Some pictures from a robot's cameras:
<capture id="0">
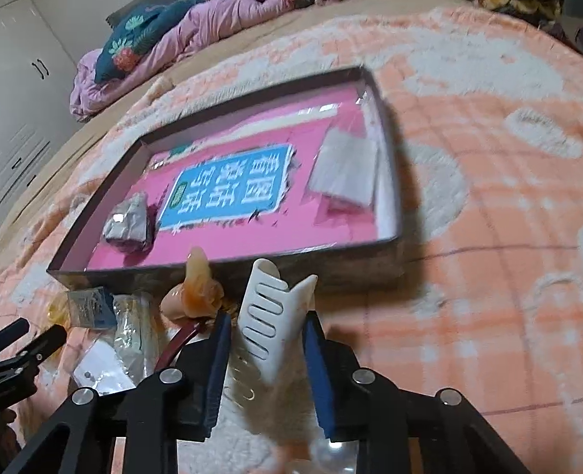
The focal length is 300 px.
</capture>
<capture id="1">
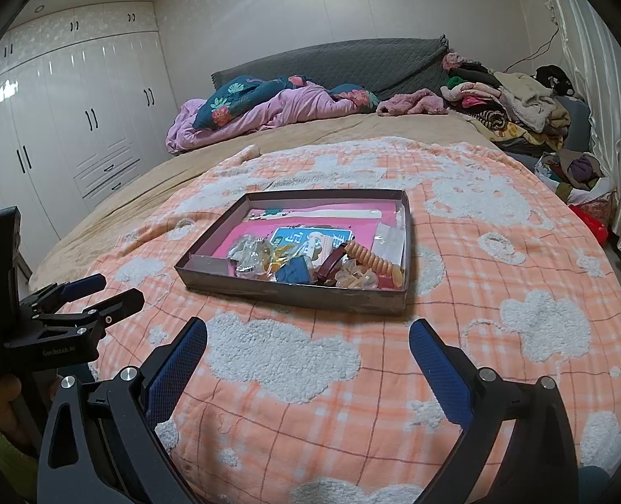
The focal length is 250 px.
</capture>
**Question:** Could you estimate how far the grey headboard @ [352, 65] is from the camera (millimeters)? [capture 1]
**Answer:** 1591

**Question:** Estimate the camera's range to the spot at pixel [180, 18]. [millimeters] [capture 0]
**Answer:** 1136

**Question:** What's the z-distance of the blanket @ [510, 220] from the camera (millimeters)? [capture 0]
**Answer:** 133

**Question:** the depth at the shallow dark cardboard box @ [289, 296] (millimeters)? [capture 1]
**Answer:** 271

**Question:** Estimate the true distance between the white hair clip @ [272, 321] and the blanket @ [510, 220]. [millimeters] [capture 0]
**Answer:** 141

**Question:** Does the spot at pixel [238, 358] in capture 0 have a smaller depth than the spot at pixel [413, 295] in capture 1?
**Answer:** yes

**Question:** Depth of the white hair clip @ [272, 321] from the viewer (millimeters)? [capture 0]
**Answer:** 117

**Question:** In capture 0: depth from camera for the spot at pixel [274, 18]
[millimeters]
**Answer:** 1113

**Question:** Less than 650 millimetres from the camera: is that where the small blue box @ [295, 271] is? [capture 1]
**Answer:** yes

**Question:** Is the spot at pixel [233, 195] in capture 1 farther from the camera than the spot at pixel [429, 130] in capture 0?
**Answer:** yes

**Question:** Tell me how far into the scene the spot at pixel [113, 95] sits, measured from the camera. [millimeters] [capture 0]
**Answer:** 1241

